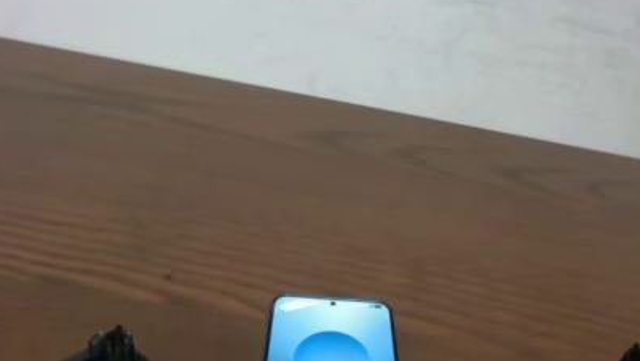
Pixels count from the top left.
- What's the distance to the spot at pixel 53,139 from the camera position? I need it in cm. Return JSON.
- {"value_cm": 45.8}
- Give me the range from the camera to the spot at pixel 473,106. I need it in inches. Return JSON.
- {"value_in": 23.5}
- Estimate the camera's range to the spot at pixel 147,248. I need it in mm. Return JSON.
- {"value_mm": 360}
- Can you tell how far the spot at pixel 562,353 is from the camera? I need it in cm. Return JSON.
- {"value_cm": 32.0}
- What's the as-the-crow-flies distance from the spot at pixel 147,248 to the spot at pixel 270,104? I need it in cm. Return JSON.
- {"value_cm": 26.0}
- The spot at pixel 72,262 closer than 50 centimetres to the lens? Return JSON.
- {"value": true}
